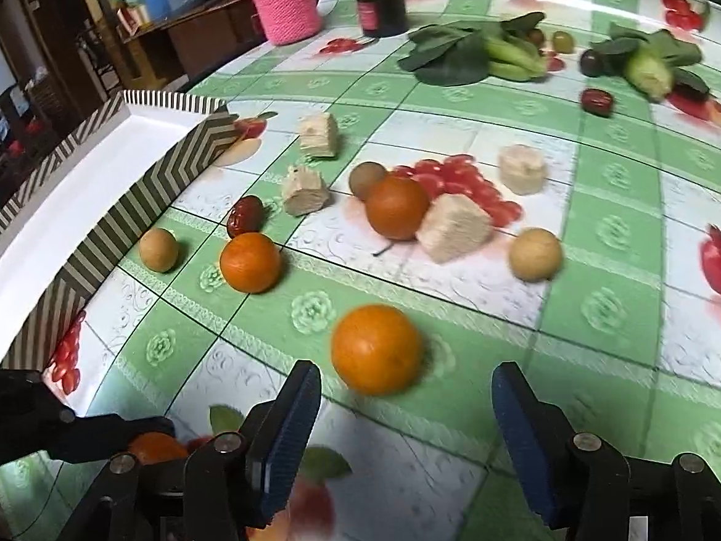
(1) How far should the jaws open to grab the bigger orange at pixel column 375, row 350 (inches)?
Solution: 1.3 in
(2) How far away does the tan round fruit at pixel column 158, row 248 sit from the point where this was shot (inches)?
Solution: 7.3 in
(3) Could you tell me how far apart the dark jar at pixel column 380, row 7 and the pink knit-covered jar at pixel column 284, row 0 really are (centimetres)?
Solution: 13.1 cm
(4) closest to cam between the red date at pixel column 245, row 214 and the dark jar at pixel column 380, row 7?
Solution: the red date
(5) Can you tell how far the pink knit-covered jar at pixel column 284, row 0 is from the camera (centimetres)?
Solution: 36.5 cm
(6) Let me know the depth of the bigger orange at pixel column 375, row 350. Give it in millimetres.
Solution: 125 mm
